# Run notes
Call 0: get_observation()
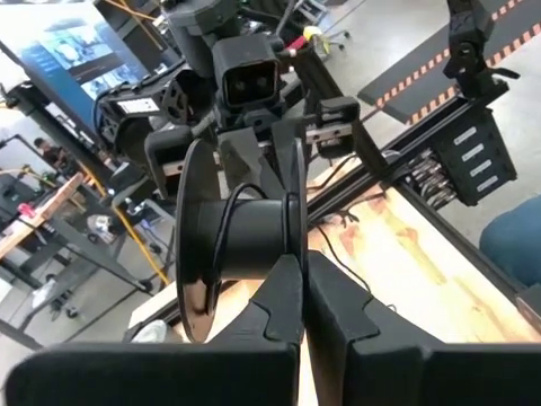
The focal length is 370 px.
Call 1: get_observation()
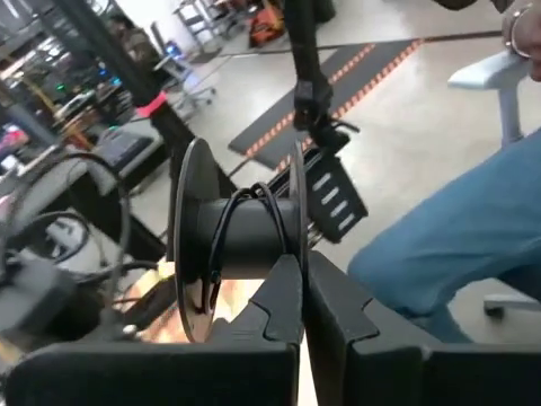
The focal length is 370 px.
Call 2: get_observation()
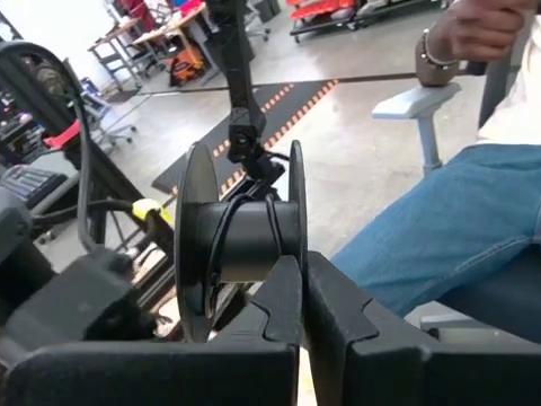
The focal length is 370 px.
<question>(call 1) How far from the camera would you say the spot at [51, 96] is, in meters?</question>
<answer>3.3</answer>
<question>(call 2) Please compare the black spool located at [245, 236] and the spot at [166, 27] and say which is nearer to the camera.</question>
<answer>black spool located at [245, 236]</answer>
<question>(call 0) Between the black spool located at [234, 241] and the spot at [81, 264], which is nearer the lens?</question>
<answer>black spool located at [234, 241]</answer>
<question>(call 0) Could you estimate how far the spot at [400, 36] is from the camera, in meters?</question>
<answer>3.4</answer>
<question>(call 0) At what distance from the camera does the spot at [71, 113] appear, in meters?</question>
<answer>0.9</answer>
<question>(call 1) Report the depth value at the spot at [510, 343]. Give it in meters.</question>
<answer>1.0</answer>
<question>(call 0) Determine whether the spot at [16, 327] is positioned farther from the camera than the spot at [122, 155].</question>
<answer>yep</answer>
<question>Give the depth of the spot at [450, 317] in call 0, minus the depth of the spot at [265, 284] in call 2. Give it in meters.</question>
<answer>0.4</answer>
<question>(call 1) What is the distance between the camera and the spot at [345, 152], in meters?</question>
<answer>2.2</answer>
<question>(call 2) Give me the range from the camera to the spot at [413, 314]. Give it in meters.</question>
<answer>1.1</answer>
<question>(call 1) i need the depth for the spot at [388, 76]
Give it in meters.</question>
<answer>2.6</answer>
